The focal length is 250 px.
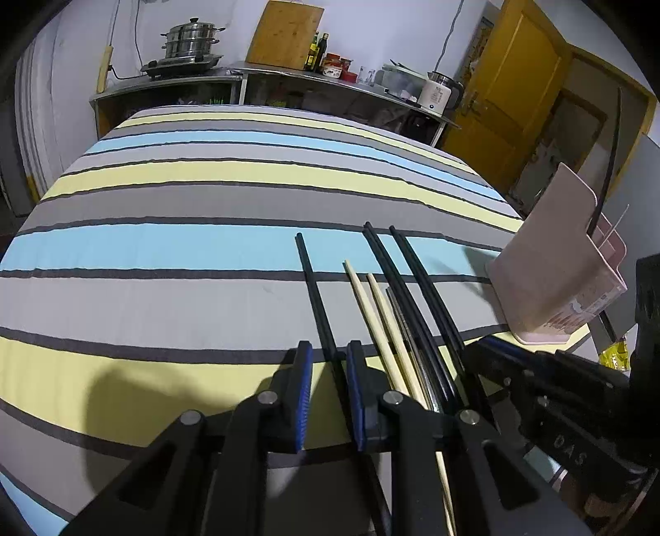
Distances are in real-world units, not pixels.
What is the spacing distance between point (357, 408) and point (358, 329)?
0.067m

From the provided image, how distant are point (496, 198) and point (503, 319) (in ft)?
1.164

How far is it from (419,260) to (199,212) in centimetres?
17.5

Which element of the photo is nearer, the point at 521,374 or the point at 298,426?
the point at 298,426

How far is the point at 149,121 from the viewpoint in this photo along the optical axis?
270mm

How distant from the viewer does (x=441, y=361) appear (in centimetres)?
13.9

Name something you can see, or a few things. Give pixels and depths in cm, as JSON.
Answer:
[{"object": "striped cloth", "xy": [173, 297], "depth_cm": 12.3}]

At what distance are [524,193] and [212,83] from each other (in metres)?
3.789

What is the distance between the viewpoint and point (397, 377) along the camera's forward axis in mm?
128

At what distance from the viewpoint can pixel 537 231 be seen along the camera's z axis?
160 millimetres

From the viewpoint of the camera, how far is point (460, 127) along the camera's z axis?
102.8 centimetres

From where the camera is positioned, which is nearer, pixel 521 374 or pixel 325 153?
pixel 521 374

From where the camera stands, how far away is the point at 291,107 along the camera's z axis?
44.80 inches

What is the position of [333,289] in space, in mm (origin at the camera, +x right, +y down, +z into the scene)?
(5, 4, 156)

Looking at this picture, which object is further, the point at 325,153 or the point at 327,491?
the point at 325,153

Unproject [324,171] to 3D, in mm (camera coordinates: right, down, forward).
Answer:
(-1, -117, 251)

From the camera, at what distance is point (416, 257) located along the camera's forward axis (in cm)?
19.4

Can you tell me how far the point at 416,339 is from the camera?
148 mm
